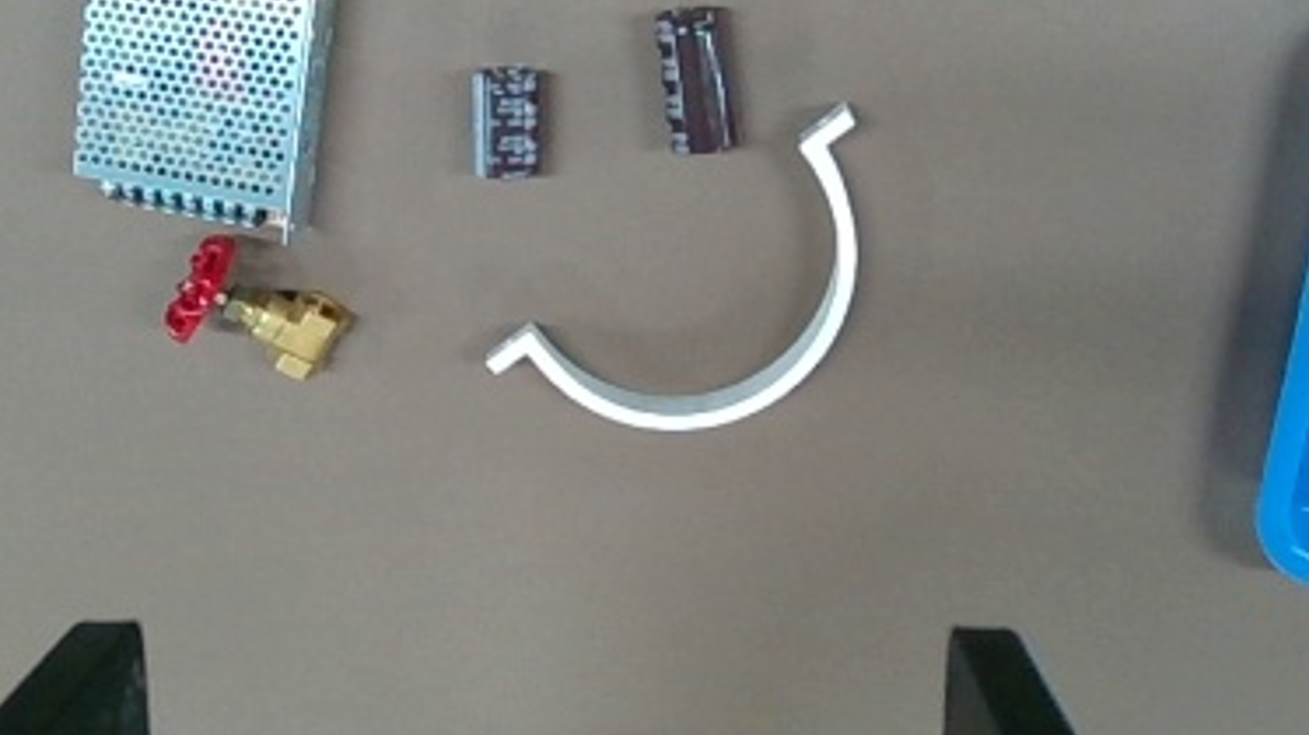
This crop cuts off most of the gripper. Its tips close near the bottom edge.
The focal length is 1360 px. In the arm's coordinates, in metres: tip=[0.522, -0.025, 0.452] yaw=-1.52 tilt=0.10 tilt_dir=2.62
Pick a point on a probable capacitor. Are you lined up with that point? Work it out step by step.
Probable capacitor: pixel (694, 33)
Where the gripper would land: (663, 153)
Error right in the picture: about 0.015 m
Error up in the picture: about 0.055 m
Picture right, in the arm's axes = (cos(yaw), sin(yaw)) = (cos(-1.52), sin(-1.52)) = (0.051, -0.999)
Picture up, in the arm's axes = (-sin(yaw), cos(yaw)) = (0.999, 0.051)
Move = error right * picture right + error up * picture up = 0.015 * (0.051, -0.999) + 0.055 * (0.999, 0.051) = (0.056, -0.012) m
Goal = tip + move = (0.522, -0.025) + (0.056, -0.012) = (0.578, -0.037) m
Length of the move = sqrt(0.056^2 + (-0.012)^2) = 0.057 m
Lined up (within 0.02 m)? 0.057 >= 0.02, so no
